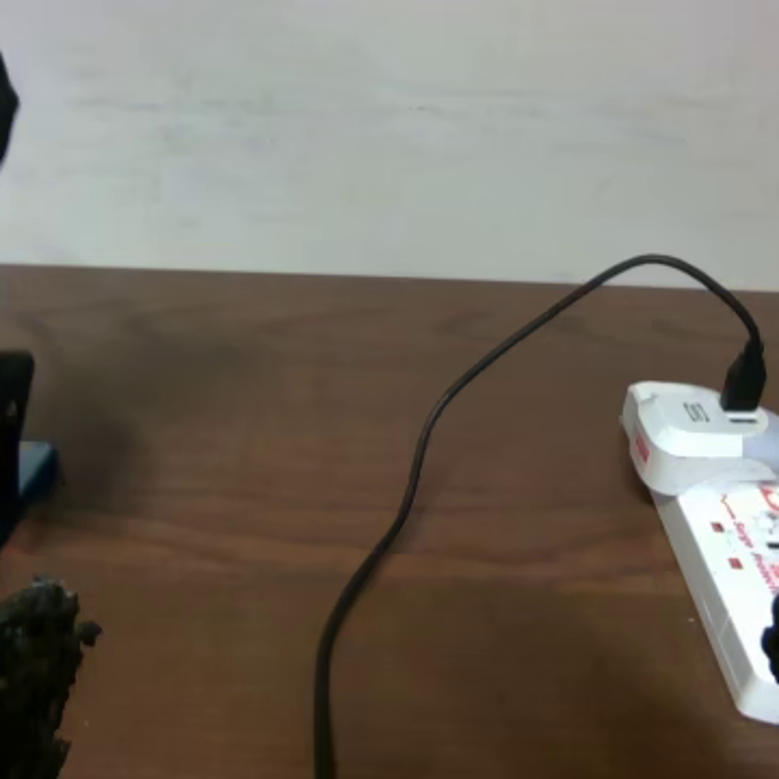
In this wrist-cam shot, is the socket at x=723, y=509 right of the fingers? yes
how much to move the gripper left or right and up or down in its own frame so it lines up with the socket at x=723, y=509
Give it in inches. 5.7 inches right, then 4.4 inches down
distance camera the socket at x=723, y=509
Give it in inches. approx. 12.6 inches
